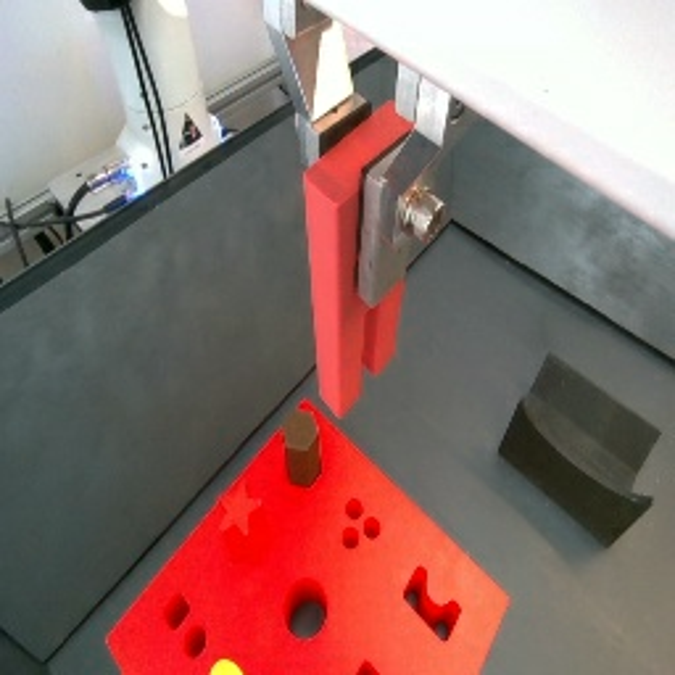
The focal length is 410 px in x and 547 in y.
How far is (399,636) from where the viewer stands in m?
0.32

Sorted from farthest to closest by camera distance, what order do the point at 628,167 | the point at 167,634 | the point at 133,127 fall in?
the point at 133,127 > the point at 167,634 > the point at 628,167

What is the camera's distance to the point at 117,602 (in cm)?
38.2

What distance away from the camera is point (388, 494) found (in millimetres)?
378

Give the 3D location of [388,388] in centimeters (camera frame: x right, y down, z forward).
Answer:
(7.1, 4.4, 49.7)

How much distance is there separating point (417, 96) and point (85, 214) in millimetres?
624

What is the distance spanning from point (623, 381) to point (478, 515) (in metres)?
0.24

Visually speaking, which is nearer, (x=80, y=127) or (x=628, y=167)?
(x=628, y=167)

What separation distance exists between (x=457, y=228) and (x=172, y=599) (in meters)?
0.54

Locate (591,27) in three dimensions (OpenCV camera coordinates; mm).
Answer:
(39, -35, 61)

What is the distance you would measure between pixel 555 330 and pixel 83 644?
0.58m

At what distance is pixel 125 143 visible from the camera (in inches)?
24.06

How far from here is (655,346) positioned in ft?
1.67

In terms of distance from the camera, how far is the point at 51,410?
0.36 meters

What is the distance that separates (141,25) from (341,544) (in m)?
0.49

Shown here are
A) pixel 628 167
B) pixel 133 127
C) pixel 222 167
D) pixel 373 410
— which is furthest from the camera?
pixel 133 127

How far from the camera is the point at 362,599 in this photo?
334 millimetres

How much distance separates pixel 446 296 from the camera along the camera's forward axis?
57.2cm

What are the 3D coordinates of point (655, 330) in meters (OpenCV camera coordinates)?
(0.405, -0.009, 0.509)

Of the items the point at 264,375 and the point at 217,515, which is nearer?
the point at 217,515

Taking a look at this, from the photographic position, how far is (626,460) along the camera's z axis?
434 mm

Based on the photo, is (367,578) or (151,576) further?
(151,576)

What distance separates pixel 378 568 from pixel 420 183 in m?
0.29
